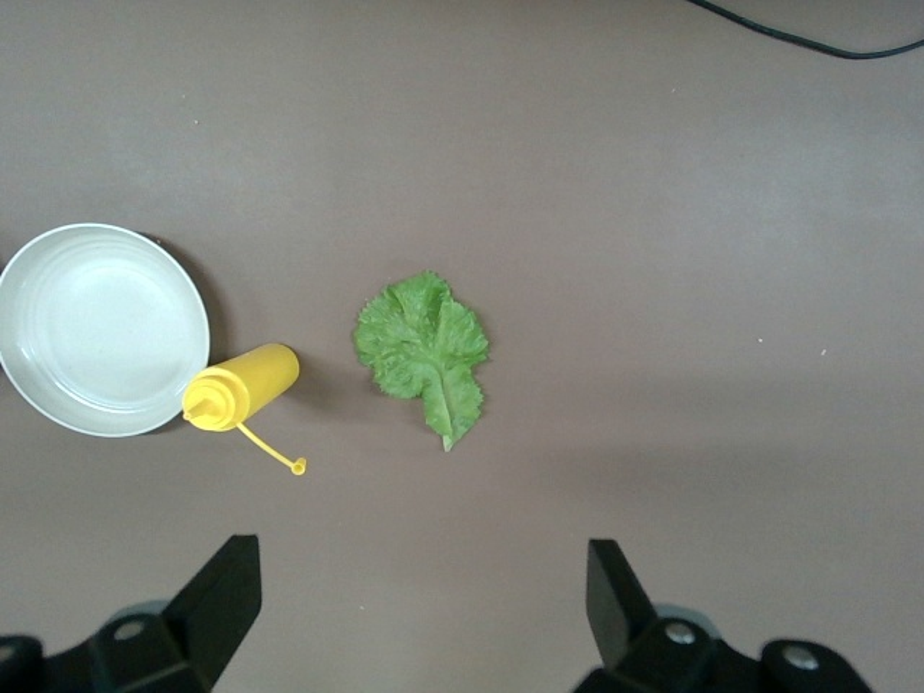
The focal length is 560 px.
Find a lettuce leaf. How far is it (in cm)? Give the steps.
Location: (422, 342)
Opposite edges: (375, 297), (481, 403)
Size in pixels = √((481 - 375)² + (403 - 297)²) = 150 px
Real size ≈ 14.3 cm
Distance = focal length · real size / size in pixels = 560 · 14.3 / 150 = 53.4 cm
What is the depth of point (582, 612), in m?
0.589
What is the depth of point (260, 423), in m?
0.552
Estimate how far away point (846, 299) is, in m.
0.535
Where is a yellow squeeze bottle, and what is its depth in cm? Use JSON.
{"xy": [236, 389], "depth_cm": 40.0}
